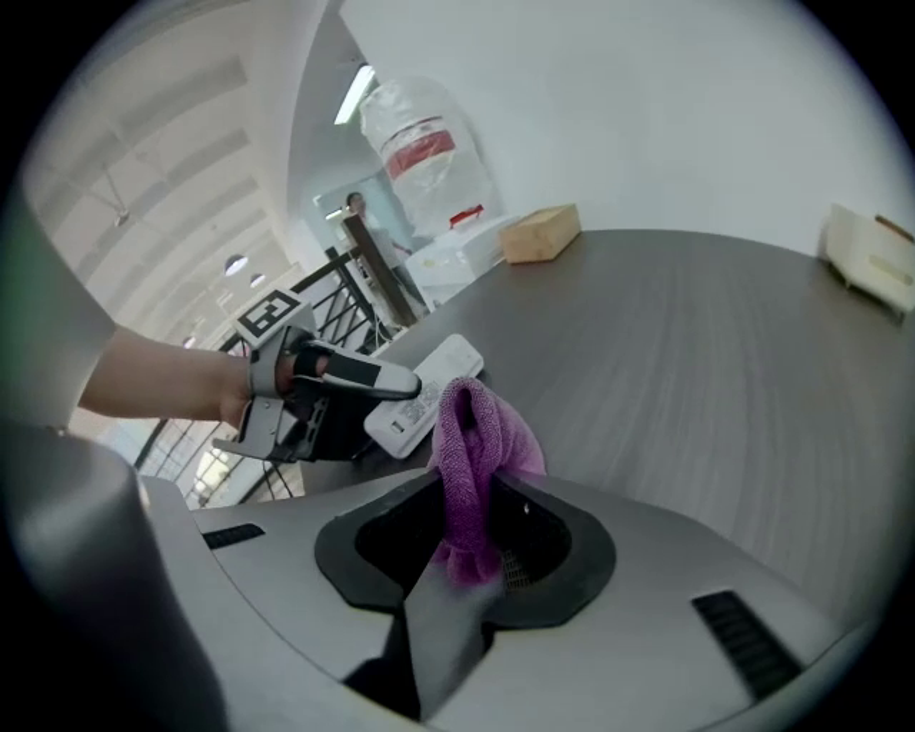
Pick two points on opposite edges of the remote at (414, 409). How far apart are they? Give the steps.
Actual size ≈ 12.4 cm
Endpoints: (380, 445), (473, 348)
Size in pixels = √((473 − 380)² + (445 − 348)²) = 134 px
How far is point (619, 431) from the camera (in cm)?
13.3
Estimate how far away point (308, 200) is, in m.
2.814
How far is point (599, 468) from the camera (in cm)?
12.2
